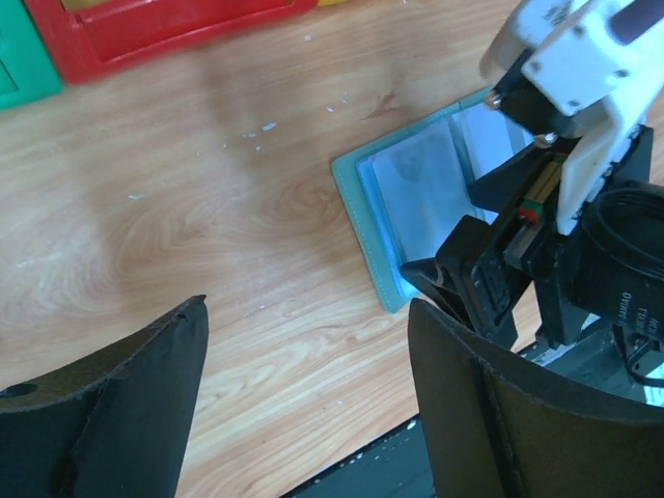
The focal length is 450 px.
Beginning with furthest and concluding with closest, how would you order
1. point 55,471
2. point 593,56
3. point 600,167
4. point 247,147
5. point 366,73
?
point 366,73 → point 247,147 → point 600,167 → point 593,56 → point 55,471

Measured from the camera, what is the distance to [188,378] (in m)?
0.12

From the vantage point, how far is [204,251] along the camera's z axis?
236mm

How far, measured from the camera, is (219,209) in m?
0.24

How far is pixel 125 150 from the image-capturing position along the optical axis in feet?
0.70

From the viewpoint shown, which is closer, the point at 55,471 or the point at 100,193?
the point at 55,471

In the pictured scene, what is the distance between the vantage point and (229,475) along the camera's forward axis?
0.26 m

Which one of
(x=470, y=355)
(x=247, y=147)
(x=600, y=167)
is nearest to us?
(x=470, y=355)

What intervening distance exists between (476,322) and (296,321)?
0.355 ft

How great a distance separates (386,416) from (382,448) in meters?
0.02

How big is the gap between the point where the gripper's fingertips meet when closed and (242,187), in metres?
0.11

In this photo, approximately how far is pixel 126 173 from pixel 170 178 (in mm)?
21

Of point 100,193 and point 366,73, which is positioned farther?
point 366,73

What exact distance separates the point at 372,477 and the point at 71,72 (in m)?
0.29

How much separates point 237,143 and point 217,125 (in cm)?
1.4

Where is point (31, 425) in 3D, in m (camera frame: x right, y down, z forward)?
(-0.037, 0.022, 0.053)

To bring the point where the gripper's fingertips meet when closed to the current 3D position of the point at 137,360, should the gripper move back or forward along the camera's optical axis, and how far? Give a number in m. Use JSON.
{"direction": "back", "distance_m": 0.060}

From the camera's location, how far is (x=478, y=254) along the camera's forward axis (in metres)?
0.17

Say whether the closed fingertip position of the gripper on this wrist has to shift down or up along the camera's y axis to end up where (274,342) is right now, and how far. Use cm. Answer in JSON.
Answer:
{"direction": "down", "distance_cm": 3.6}

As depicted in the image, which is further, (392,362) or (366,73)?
(392,362)

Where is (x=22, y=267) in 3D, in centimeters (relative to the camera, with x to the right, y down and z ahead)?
(-14.4, 0.8, 20.0)

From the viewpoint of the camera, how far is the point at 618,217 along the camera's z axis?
0.18 metres

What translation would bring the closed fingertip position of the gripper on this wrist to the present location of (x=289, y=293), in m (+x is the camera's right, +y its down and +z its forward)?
(-0.016, 0.007, 0.110)

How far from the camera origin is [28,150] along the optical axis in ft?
0.64

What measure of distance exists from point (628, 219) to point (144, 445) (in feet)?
0.59

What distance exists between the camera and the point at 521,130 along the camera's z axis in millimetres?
309

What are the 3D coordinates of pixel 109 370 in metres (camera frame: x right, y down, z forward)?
(-0.042, 0.023, 0.082)
